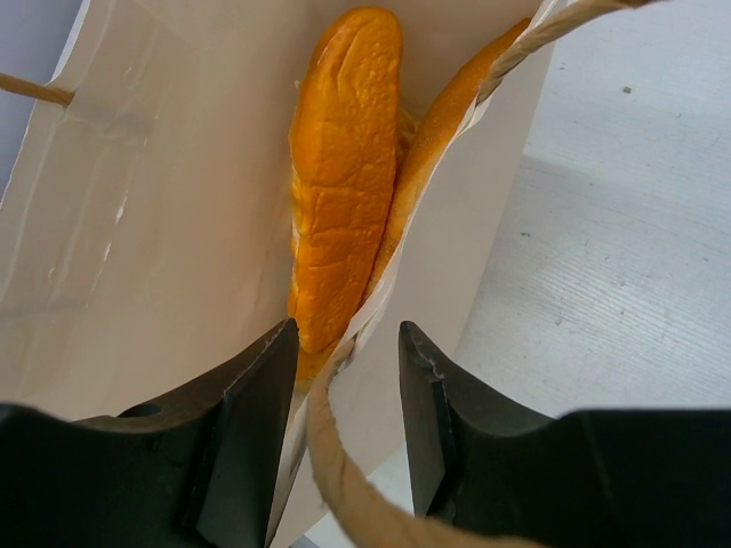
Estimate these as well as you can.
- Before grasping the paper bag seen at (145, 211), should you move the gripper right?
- no
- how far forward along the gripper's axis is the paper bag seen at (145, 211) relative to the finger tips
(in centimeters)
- 7.1 cm more.
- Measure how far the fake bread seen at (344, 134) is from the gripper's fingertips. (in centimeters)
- The fake bread seen at (344, 134) is 14.0 cm away.
